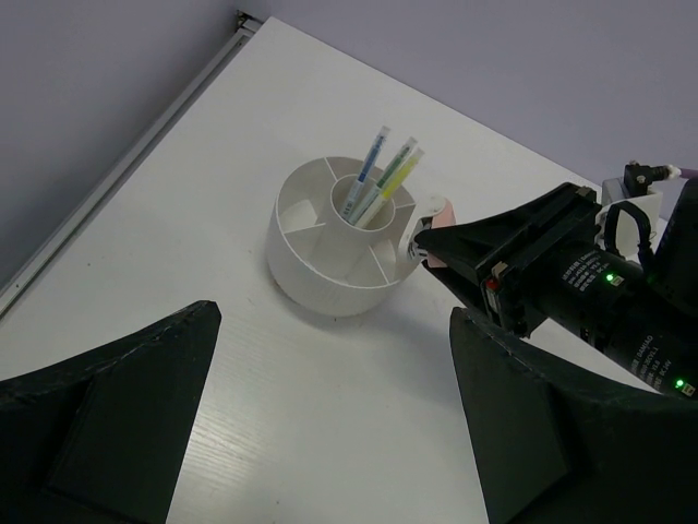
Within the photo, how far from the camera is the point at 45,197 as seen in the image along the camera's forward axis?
0.403 metres

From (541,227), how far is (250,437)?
0.293 metres

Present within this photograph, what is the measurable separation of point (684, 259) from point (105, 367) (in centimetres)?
23.8

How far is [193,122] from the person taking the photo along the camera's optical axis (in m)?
0.516

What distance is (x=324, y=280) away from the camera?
0.364 metres

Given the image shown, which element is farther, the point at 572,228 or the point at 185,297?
the point at 185,297

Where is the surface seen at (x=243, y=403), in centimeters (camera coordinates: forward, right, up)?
(38.6, -9.5, -12.4)

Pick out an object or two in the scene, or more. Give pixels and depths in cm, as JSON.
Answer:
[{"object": "pens", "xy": [384, 179], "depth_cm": 38.8}, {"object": "eraser", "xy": [433, 225], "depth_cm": 35.6}]

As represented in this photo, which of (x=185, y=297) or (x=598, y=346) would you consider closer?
(x=598, y=346)

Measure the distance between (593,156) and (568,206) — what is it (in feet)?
1.613

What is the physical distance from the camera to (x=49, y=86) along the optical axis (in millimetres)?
356

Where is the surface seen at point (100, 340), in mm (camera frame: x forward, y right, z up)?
(374, -218, -65)

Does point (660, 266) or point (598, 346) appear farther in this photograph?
point (598, 346)

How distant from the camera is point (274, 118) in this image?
56.1 cm

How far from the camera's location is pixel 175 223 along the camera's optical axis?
44.8 centimetres

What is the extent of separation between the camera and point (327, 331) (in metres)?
0.445

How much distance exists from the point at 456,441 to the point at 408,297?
0.160 m

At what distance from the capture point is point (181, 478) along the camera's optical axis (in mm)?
345
